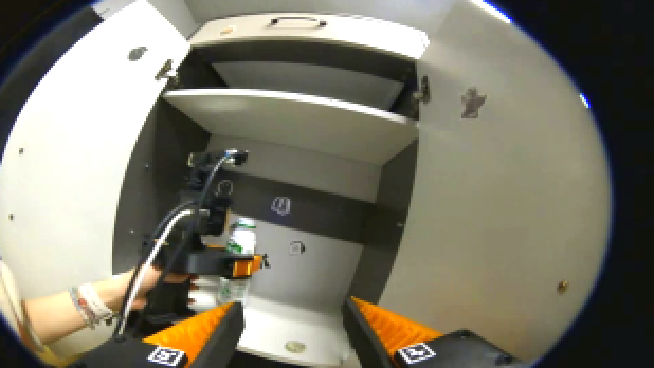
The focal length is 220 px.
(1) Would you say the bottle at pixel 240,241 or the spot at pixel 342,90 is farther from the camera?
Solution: the spot at pixel 342,90
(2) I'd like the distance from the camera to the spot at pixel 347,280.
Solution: 0.479 metres
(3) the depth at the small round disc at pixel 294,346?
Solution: 0.267 metres
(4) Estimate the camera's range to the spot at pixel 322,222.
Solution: 0.507 metres
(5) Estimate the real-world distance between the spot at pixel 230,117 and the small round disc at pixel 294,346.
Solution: 0.525 metres
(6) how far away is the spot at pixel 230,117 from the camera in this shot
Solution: 0.413 metres
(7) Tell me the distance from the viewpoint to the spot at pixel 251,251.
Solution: 0.297 metres
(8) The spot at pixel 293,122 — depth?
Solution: 0.405 metres
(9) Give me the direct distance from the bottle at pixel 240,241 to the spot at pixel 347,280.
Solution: 0.314 metres
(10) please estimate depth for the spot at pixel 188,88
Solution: 0.379 metres
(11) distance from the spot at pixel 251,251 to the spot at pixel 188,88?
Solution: 0.434 metres
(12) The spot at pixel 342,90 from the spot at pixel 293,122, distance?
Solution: 0.210 metres
